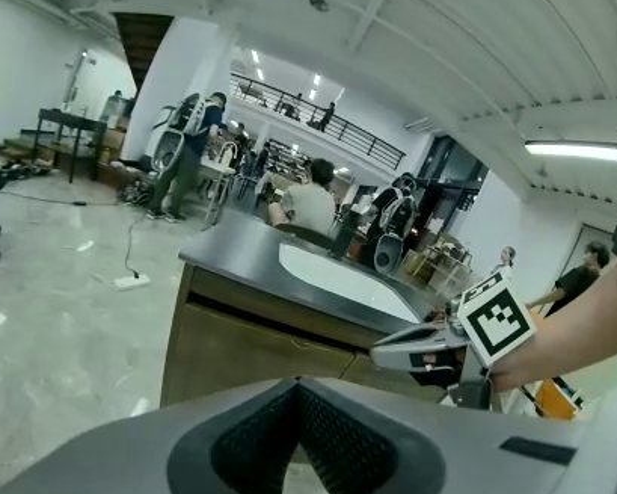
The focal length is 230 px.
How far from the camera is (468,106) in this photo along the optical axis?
2482mm

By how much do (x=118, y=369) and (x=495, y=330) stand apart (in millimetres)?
1187

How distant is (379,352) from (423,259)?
5.039 meters

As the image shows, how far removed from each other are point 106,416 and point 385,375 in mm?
950

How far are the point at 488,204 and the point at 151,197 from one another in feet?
19.534

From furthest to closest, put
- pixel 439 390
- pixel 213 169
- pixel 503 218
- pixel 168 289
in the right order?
pixel 503 218 > pixel 213 169 > pixel 168 289 > pixel 439 390

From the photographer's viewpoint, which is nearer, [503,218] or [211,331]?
[211,331]

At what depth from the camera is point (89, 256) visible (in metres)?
1.195

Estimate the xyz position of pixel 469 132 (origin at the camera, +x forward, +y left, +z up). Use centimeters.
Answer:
(287.4, -239.5, 173.0)

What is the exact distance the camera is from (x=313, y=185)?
1927mm

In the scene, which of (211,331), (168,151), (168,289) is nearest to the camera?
(211,331)

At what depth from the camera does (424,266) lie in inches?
184.40

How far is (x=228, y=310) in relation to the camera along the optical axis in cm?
40.5

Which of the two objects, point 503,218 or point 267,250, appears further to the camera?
point 503,218

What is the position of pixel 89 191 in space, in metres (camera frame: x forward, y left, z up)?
(2.084, 2.640, 0.744)

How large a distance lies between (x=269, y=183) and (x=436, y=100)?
2816 mm

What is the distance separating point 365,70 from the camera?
101.89 inches

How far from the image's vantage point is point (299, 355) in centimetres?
44.4

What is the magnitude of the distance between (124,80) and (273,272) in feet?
18.210

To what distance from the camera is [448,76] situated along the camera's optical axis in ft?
7.081

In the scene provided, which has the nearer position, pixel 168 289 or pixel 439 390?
pixel 439 390

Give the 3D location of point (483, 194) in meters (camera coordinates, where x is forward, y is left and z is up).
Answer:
(4.352, -3.826, 1.208)

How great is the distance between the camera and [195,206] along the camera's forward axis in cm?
285.7
